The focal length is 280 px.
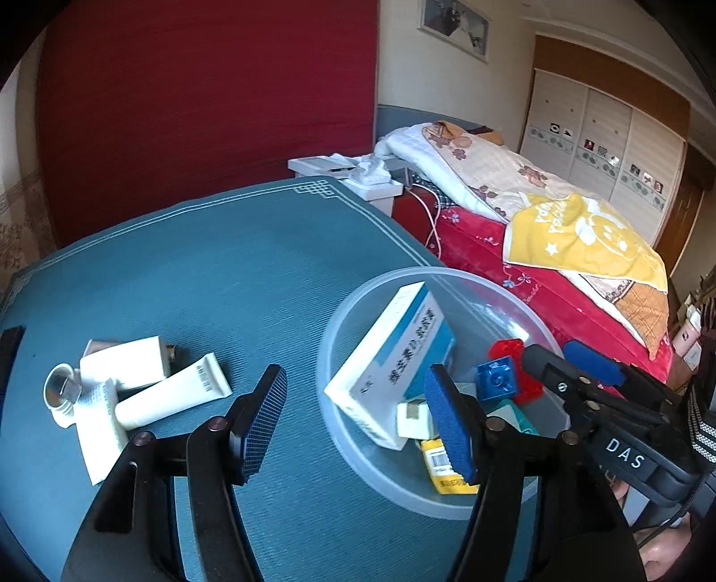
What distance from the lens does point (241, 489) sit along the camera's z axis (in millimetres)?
143

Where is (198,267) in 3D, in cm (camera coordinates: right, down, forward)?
(-19.0, -4.0, 29.9)

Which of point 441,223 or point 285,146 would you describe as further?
point 441,223

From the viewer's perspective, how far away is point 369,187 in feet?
2.84

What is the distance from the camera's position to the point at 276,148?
1.11m

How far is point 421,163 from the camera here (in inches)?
51.34

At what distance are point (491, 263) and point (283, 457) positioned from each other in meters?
1.26

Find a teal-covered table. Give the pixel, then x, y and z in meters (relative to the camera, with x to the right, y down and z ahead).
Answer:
[233,269], at (-0.142, -0.037, 0.304)

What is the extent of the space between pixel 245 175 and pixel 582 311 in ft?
5.23

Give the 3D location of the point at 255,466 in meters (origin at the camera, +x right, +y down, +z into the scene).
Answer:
(-0.031, 0.052, 0.072)

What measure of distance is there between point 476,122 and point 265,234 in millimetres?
2864

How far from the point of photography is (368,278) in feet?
1.04

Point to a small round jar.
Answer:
(61, 392)

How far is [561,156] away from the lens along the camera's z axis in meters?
2.51

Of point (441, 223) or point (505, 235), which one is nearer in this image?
point (505, 235)

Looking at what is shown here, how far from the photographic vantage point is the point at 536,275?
1.03 metres

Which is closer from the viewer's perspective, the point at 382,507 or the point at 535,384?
the point at 382,507

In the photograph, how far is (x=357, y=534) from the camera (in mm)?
130

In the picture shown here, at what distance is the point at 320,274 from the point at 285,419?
172 millimetres
